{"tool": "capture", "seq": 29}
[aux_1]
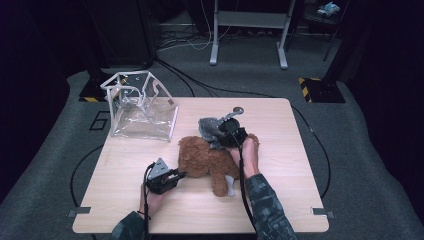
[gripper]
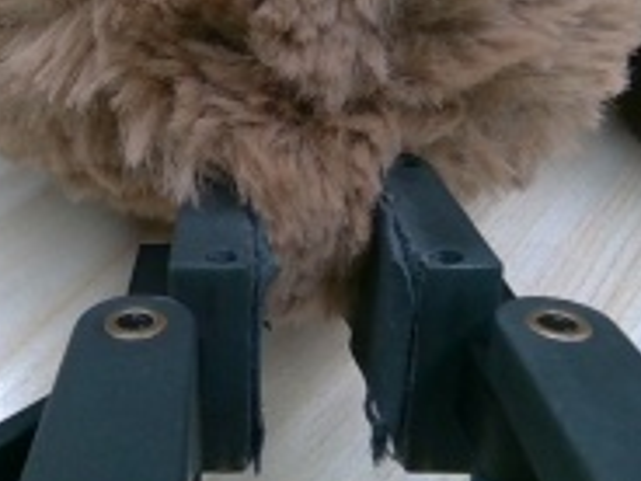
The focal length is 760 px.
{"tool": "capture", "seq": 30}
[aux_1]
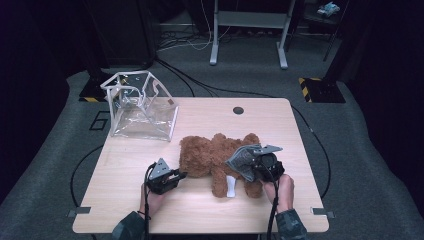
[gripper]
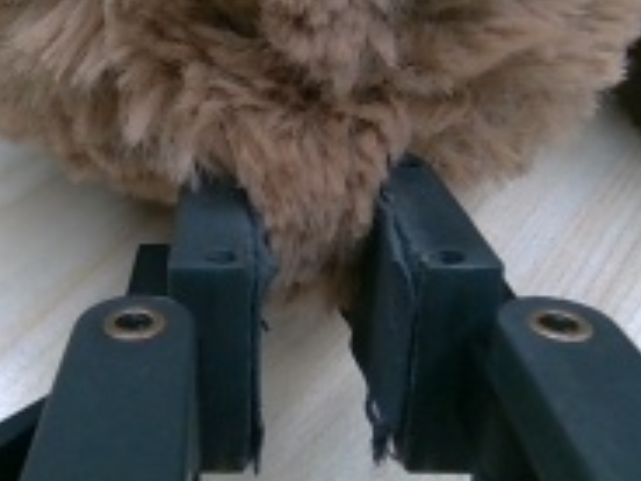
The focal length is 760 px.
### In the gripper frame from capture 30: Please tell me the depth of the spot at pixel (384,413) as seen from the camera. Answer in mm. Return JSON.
{"answer_mm": 88}

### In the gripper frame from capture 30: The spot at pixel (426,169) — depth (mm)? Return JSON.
{"answer_mm": 99}

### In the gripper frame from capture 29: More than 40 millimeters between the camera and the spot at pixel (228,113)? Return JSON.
{"answer": true}

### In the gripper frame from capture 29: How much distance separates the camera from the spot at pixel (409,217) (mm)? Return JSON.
{"answer_mm": 86}

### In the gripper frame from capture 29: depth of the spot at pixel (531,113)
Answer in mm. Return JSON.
{"answer_mm": 100}

